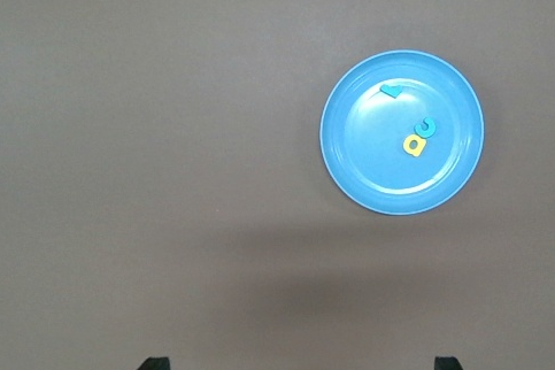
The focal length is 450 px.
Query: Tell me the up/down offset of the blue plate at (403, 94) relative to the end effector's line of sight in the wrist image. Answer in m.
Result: 0.155 m up
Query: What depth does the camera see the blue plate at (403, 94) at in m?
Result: 0.545 m
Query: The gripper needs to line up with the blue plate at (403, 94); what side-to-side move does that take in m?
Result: 0.097 m right
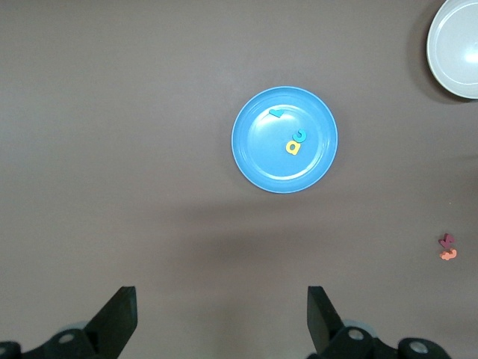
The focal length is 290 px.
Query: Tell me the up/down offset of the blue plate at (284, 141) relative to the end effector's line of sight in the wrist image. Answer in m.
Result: 0.106 m up
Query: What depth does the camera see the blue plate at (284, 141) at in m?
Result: 0.554 m
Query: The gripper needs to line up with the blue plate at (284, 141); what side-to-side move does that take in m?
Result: 0.093 m right
